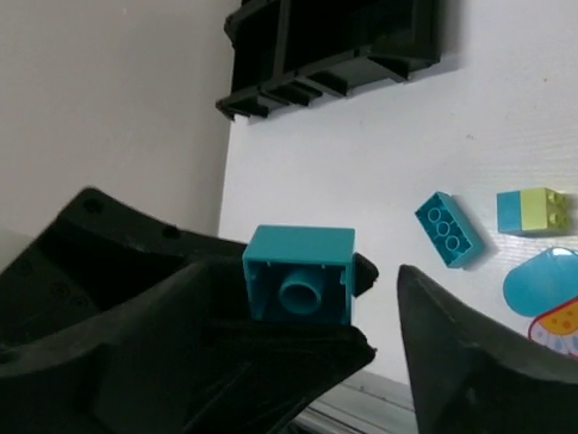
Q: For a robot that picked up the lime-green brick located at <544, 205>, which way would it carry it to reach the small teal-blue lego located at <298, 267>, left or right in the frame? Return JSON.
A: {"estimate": "left"}
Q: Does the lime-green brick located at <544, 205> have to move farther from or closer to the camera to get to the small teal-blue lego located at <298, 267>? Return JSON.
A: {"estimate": "closer"}
